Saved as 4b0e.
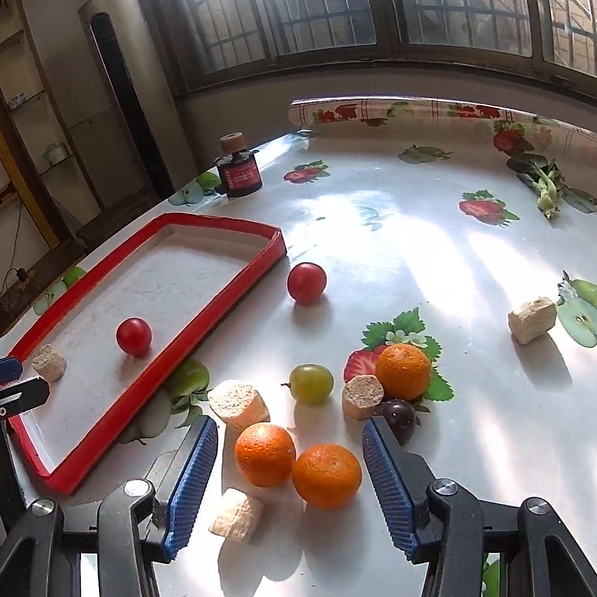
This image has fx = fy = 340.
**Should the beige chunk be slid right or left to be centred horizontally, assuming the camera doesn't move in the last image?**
left

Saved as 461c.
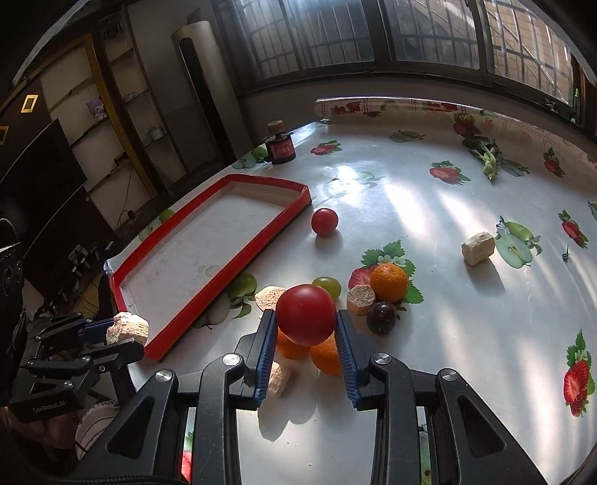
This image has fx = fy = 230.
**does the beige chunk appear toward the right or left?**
right

